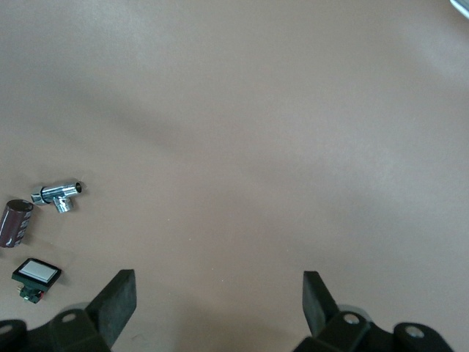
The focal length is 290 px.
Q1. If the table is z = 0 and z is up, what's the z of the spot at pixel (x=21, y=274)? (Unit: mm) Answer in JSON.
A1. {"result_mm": 30}

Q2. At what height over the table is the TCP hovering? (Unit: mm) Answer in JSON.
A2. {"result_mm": 238}

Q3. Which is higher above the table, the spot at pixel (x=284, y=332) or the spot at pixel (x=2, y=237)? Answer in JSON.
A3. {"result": "spot at pixel (x=2, y=237)"}

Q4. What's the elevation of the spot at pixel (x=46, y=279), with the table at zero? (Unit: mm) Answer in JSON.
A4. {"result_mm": 27}

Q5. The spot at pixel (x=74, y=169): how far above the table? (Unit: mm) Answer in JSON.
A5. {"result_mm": 0}

